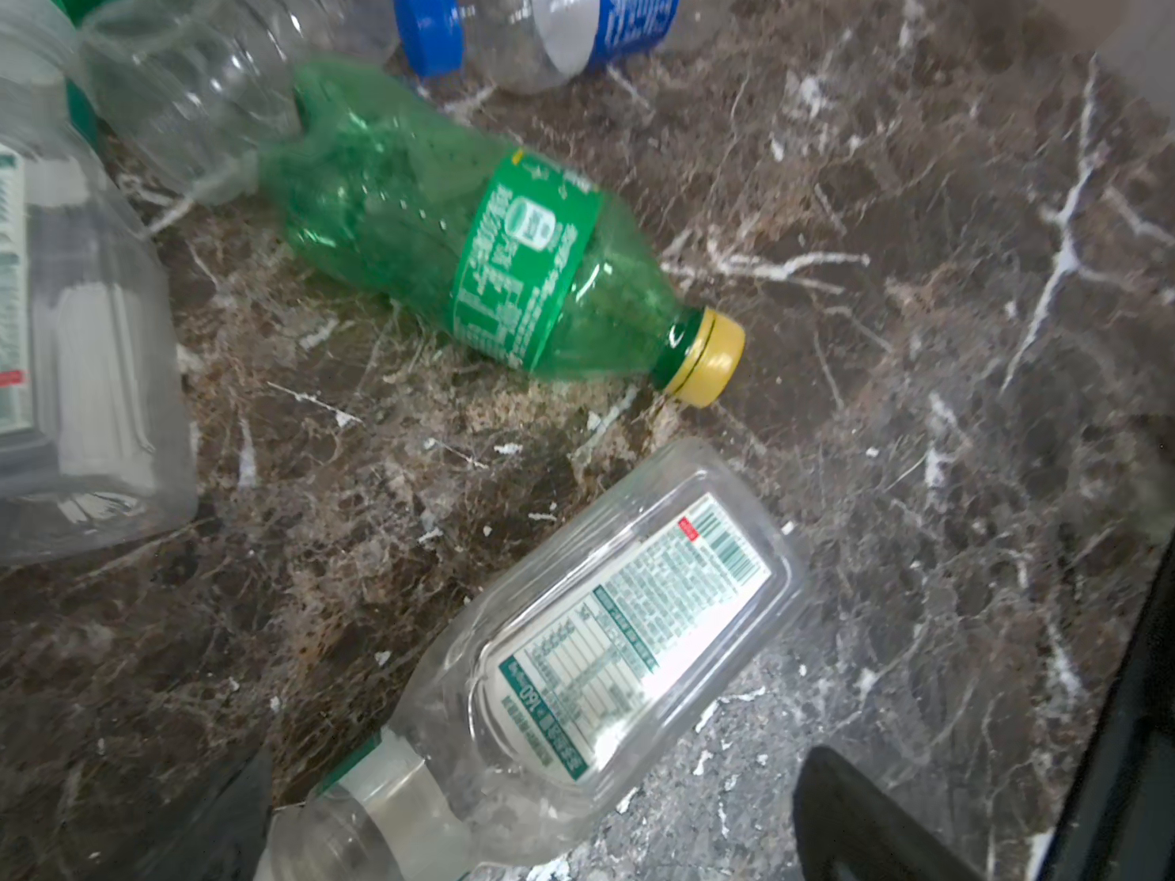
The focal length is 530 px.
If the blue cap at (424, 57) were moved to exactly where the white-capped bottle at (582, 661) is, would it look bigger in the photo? yes
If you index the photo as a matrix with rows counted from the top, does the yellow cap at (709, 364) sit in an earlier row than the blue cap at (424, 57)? no
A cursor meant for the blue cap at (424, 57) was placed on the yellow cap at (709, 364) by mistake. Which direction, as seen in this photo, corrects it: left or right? left
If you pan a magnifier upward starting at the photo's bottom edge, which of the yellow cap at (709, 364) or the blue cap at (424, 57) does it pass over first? the yellow cap
